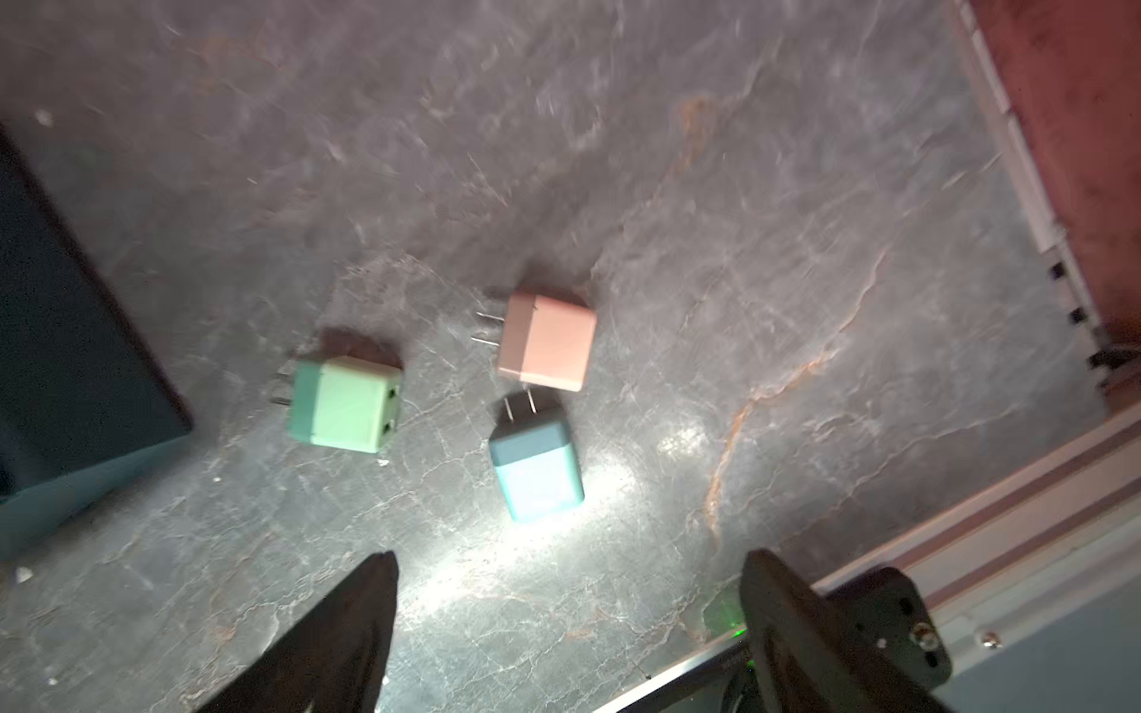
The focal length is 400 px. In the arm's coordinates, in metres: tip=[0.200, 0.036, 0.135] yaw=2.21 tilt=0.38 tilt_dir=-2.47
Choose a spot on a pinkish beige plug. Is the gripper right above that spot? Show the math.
Pinkish beige plug: pixel (548, 328)
Spot straight below the gripper: (569, 435)
Gap right in the picture ~ -0.010 m
Gap up in the picture ~ 0.051 m
Picture right, in the arm's axes = (cos(yaw), sin(yaw)) = (cos(2.21), sin(2.21)) = (-0.597, 0.803)
Picture up, in the arm's axes = (-sin(yaw), cos(yaw)) = (-0.803, -0.597)
Move = gap right * picture right + gap up * picture up = -0.010 * (-0.597, 0.803) + 0.051 * (-0.803, -0.597) = (-0.035, -0.038) m
New position = tip + move = (0.200, 0.036) + (-0.035, -0.038) = (0.165, -0.002) m
Length of the move = sqrt((-0.035)**2 + (-0.038)**2) = 0.052 m
Lined up (within 0.02 m)? 0.052 >= 0.02, so no
